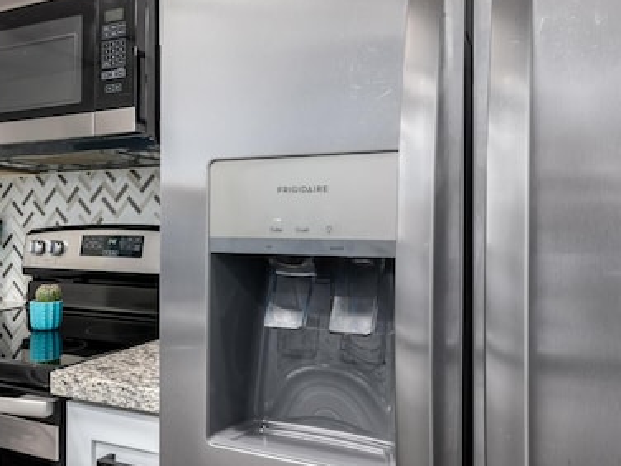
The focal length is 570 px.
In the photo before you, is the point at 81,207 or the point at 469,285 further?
the point at 81,207

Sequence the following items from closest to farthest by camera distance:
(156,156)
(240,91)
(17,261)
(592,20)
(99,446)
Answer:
(592,20) → (240,91) → (99,446) → (156,156) → (17,261)

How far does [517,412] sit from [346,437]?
0.90 ft

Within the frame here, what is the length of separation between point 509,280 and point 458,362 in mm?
114

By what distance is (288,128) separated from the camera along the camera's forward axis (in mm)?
747

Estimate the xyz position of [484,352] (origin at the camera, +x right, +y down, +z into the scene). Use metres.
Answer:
(0.19, 0.13, 0.63)

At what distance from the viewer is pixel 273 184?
2.48ft

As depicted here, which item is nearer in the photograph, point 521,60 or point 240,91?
point 521,60

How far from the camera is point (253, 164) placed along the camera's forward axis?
0.77 metres

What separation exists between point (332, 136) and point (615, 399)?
16.5 inches

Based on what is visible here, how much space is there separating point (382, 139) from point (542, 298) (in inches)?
9.9

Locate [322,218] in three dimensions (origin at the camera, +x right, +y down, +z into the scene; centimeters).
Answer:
(1, -2, 73)

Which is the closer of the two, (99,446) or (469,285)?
(469,285)

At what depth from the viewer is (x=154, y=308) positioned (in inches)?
64.5

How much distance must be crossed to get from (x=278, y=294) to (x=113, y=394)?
0.38m

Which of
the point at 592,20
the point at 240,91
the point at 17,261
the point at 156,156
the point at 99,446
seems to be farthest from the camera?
the point at 17,261

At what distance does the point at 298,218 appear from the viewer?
75 cm

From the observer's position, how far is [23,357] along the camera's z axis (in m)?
1.18

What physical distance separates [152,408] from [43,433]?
28cm

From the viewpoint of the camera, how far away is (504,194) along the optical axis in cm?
60

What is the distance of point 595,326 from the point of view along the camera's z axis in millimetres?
602

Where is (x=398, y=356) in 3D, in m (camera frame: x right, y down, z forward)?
(0.10, 0.14, 0.65)

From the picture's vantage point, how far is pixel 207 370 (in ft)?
2.59
